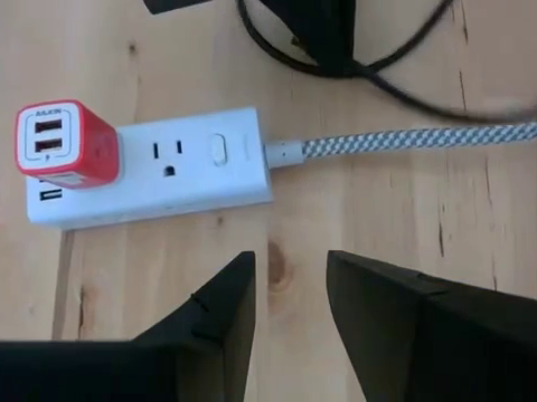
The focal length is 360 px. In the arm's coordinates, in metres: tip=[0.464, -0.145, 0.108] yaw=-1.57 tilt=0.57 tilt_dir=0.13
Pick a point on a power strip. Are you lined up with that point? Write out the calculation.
Power strip: pixel (159, 165)
Spot straight below the gripper: (289, 271)
Gap right in the image ≈ -0.067 m
Gap up in the image ≈ 0.053 m
Image right, in the arm's axes = (cos(yaw), sin(yaw)) = (cos(-1.57), sin(-1.57)) = (0.001, -1.000)
Image up, in the arm's axes = (-sin(yaw), cos(yaw)) = (1.000, 0.001)
Move = gap right · image right + gap up · image up = -0.067 · (0.001, -1.000) + 0.053 · (1.000, 0.001) = (0.053, 0.067) m
New position = tip + move = (0.464, -0.145) + (0.053, 0.067) = (0.517, -0.078) m
Distance to move = √(0.053² + 0.067²) = 0.085 m
Lined up (within 0.02 m)? 0.085 ≥ 0.02, so no
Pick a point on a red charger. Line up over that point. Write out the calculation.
Red charger: pixel (65, 144)
Spot straight below the gripper: (289, 271)
Gap right in the image ≈ -0.094 m
Gap up in the image ≈ 0.051 m
Image right, in the arm's axes = (cos(yaw), sin(yaw)) = (cos(-1.57), sin(-1.57)) = (0.001, -1.000)
Image up, in the arm's axes = (-sin(yaw), cos(yaw)) = (1.000, 0.001)
Move = gap right · image right + gap up · image up = -0.094 · (0.001, -1.000) + 0.051 · (1.000, 0.001) = (0.051, 0.094) m
New position = tip + move = (0.464, -0.145) + (0.051, 0.094) = (0.515, -0.051) m
Distance to move = √(0.051² + 0.094²) = 0.107 m
Lined up before moving (within 0.02 m)? 0.107 ≥ 0.02, so no
